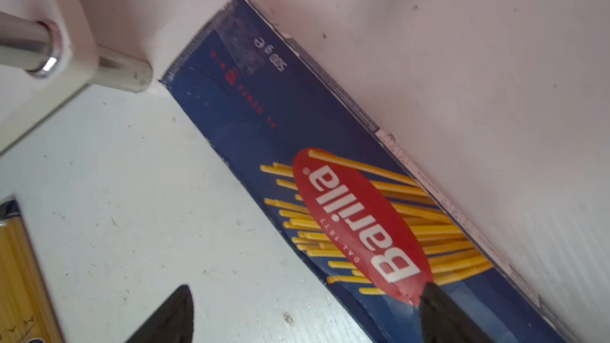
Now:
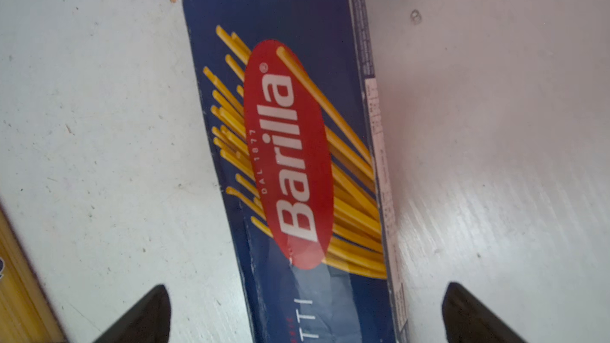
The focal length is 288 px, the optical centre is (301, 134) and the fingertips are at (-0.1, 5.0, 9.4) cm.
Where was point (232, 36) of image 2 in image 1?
[274, 165]
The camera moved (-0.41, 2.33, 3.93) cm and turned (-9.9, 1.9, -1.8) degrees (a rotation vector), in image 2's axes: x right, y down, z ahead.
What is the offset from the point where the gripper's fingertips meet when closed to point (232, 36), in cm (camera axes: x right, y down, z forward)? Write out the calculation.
Same point in image 1: (274, 165)
Lens distortion: small, but non-square pixels can throw off triangulation
Depth by eye ≈ 11.2 cm
Right of the camera ≈ -2.7 cm
Down from the camera ≈ -3.6 cm
Offset = (right, down, depth) - fingertips = (-2.7, -3.6, 11.2) - (-0.1, 5.0, 9.4) = (-2.6, -8.6, 1.8) cm
Between the fingers? no
